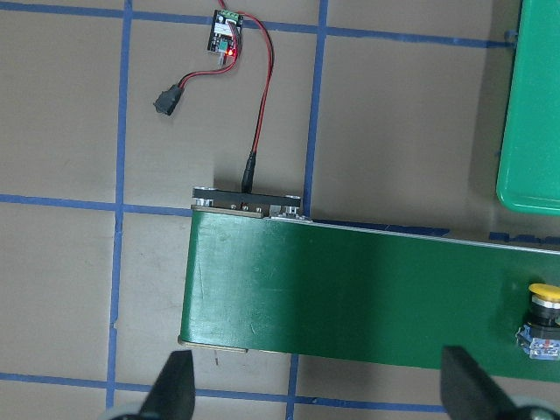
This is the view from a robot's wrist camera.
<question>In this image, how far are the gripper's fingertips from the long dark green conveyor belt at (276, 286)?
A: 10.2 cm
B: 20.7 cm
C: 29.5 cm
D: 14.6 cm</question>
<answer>C</answer>
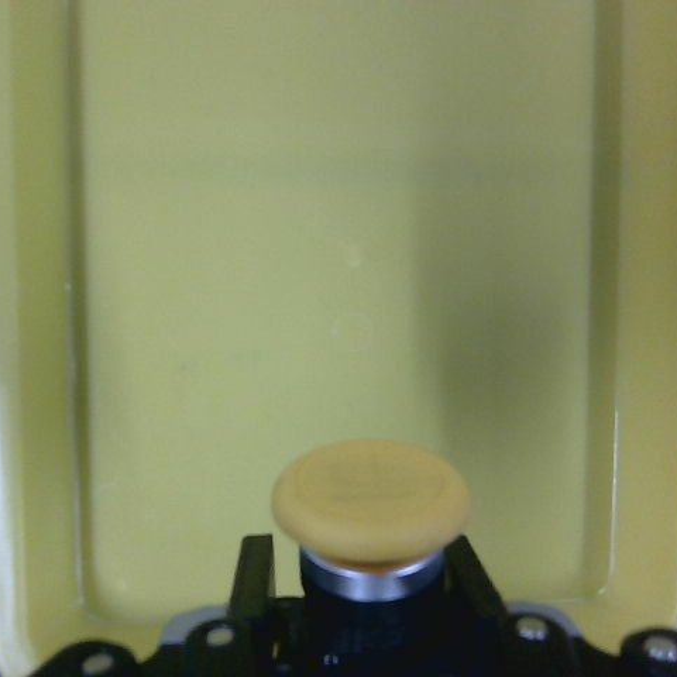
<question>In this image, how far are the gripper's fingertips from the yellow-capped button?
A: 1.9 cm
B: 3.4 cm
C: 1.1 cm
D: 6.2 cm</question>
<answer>B</answer>
